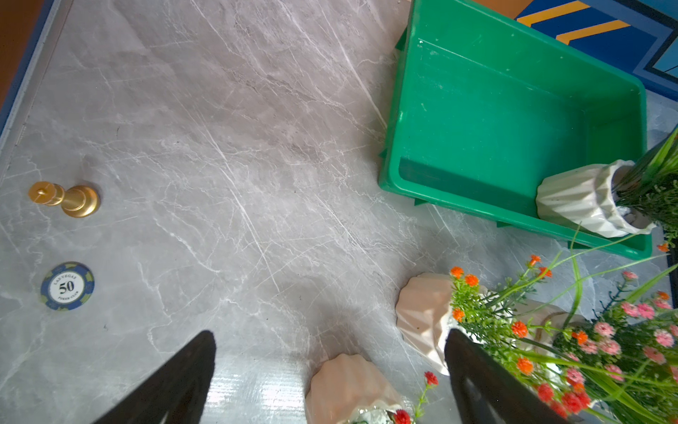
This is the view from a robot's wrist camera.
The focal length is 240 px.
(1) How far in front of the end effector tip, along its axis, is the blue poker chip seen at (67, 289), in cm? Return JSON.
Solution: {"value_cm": 10.3}
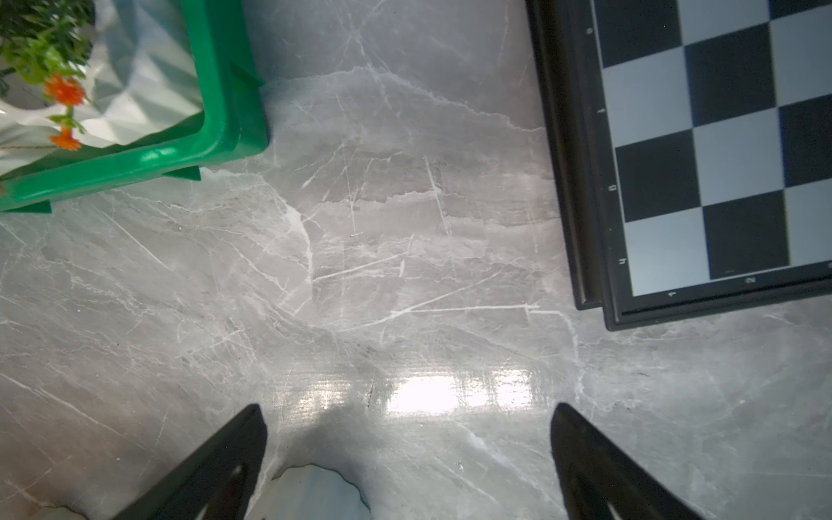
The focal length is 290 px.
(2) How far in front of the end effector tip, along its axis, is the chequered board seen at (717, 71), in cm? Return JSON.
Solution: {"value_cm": 9.6}
